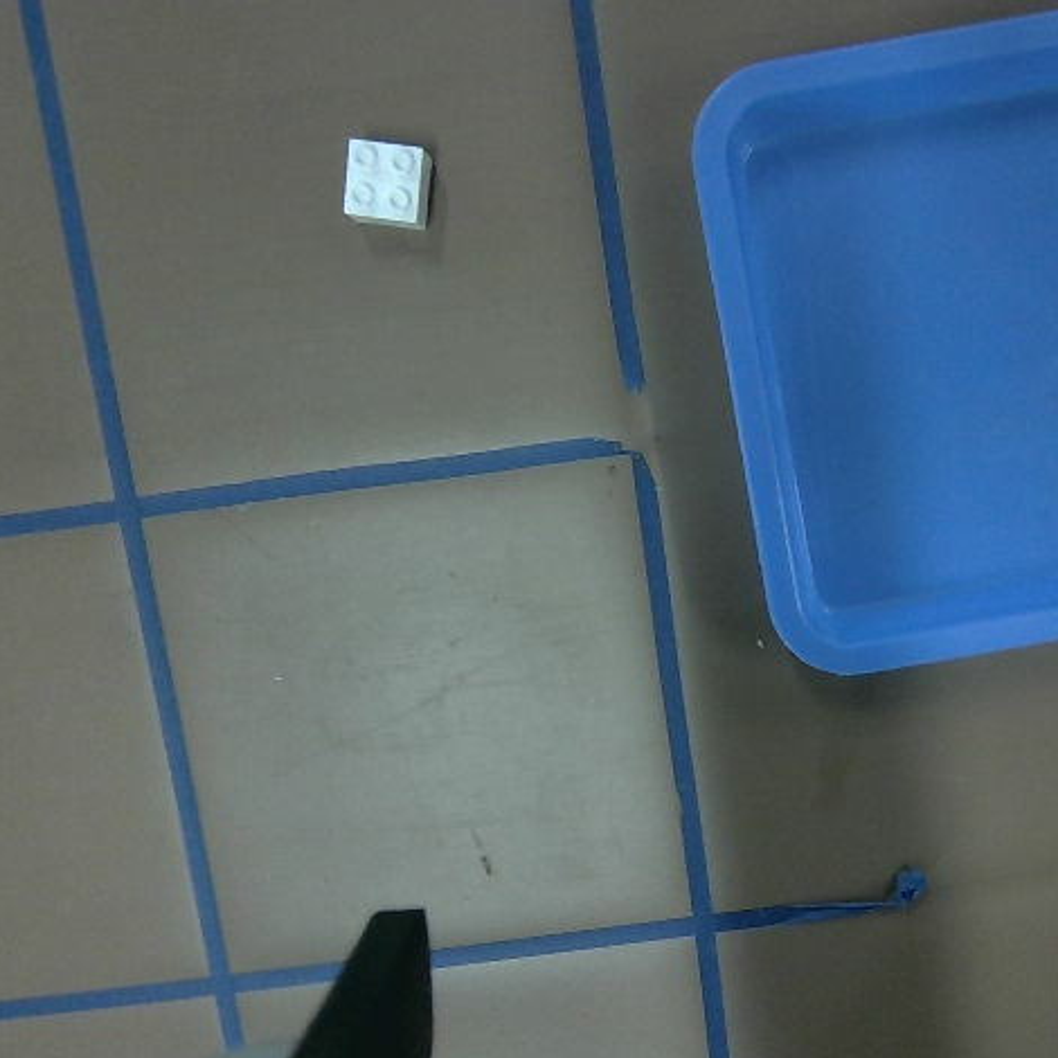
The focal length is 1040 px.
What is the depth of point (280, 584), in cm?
49.1
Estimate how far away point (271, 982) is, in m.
0.517
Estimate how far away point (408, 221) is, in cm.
45.5
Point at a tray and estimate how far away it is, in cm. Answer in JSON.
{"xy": [1050, 264], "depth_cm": 47.9}
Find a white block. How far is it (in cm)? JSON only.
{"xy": [388, 174], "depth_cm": 45.1}
